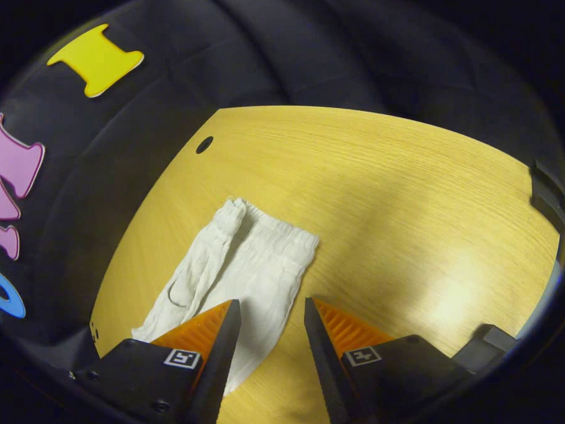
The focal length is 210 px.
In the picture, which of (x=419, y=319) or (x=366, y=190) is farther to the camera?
(x=366, y=190)

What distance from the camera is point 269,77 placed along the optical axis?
493mm

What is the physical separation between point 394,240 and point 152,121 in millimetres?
558

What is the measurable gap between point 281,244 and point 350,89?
1.766 feet

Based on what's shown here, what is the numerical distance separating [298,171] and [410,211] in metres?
0.134

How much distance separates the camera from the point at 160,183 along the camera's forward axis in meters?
0.460

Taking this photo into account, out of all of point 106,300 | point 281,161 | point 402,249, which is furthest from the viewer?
point 106,300

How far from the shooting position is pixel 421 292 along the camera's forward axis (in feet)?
0.366

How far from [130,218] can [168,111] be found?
0.355 meters

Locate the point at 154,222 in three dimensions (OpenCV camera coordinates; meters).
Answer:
(-0.272, 0.024, 0.370)

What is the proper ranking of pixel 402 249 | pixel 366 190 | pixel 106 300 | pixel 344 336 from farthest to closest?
pixel 106 300 > pixel 366 190 > pixel 402 249 > pixel 344 336

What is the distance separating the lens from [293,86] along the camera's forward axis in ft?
1.687

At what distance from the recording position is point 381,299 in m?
0.125

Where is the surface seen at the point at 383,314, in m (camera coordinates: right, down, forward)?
(0.075, 0.083, 0.118)

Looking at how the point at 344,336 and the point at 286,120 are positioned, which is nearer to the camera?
the point at 344,336

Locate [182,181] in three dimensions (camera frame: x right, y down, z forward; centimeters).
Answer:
(-20.9, -7.4, 38.5)

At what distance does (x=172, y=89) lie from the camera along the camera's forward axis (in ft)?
1.228

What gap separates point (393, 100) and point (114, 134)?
727 millimetres

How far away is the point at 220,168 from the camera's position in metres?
0.330

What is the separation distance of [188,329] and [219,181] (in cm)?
26.3

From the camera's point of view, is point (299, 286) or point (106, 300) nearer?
point (299, 286)

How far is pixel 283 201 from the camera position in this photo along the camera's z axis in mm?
221

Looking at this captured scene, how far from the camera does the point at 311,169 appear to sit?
22.3 cm
